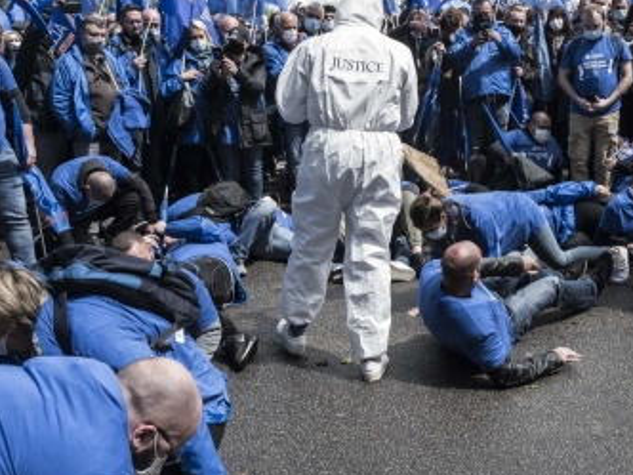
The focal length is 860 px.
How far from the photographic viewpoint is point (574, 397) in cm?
440

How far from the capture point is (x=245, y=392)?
4.72 m

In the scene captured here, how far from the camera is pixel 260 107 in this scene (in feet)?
28.1

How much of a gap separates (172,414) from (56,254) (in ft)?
4.37

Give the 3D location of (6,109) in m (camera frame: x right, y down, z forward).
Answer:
(-2.29, -0.95, 6.69)

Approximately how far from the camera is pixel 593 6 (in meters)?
8.74

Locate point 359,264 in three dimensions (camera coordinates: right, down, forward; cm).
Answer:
(24, 15, 480)

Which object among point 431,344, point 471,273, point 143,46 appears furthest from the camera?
point 143,46

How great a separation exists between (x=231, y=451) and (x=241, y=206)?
3.74m

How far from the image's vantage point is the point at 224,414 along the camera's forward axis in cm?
315

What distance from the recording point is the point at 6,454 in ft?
6.35

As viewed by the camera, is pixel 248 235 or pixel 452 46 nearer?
pixel 248 235

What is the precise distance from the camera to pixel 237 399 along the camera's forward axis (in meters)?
4.62

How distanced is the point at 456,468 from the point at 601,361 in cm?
160

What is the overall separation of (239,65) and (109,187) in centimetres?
288

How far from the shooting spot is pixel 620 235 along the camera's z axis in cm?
697

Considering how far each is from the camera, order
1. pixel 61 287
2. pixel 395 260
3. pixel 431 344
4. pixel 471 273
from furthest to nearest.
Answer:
pixel 395 260 → pixel 431 344 → pixel 471 273 → pixel 61 287

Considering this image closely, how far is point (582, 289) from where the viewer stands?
5698mm

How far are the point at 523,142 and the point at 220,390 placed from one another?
6029 mm

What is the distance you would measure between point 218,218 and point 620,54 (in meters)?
4.47

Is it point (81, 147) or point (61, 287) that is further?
point (81, 147)

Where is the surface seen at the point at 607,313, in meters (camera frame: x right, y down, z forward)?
(1.99, 0.53, 5.78)

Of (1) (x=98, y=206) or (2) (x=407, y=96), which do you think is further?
(1) (x=98, y=206)
